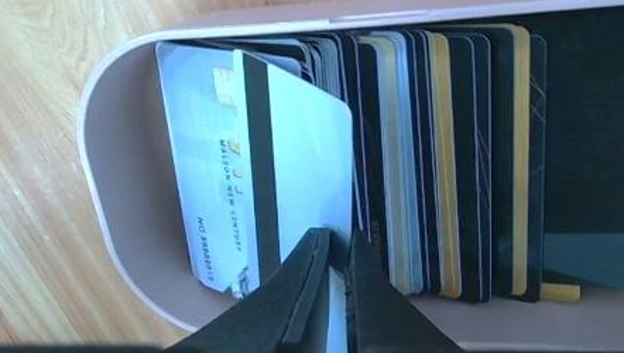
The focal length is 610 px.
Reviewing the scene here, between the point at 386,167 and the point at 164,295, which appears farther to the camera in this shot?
the point at 164,295

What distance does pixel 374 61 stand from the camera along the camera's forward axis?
16.8 cm

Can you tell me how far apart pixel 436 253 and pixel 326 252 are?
71mm

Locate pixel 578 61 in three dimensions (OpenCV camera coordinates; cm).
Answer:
(7.1, -3.1, 15.6)

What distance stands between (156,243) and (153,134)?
37 millimetres

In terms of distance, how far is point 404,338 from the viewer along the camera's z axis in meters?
0.082

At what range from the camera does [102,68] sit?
0.567 feet

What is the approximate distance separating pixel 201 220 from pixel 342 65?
0.235ft

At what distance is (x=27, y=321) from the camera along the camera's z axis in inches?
11.35

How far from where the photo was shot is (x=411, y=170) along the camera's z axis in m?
0.179

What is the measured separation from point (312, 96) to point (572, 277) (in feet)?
0.326

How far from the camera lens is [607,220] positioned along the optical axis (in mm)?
170

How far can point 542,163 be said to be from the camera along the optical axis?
0.558ft

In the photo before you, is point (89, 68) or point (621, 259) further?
point (89, 68)

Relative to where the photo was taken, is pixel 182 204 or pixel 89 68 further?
pixel 89 68

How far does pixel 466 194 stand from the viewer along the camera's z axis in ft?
0.586

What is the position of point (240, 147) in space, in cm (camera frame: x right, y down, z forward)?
(-2.0, -0.8, 17.8)

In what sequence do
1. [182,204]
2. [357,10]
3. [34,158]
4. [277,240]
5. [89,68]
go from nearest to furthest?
[357,10] → [277,240] → [182,204] → [89,68] → [34,158]

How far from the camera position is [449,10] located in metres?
0.142

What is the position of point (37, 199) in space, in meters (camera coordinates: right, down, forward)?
(-0.111, 0.009, 0.257)

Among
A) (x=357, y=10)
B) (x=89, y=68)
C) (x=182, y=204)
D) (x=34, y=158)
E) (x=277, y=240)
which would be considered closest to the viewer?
(x=357, y=10)

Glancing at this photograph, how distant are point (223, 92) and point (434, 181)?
66mm

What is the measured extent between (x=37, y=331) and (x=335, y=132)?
21.0 centimetres
